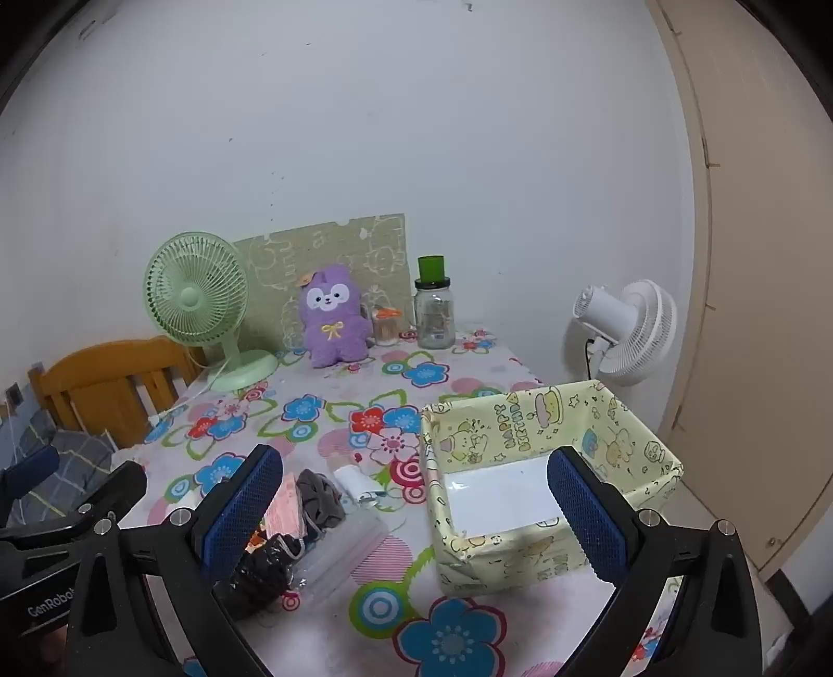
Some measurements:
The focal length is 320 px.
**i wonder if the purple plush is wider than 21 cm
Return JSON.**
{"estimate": false}

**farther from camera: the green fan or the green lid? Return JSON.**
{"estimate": "green lid"}

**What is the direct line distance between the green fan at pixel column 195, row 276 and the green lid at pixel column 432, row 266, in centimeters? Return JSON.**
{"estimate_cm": 44.1}

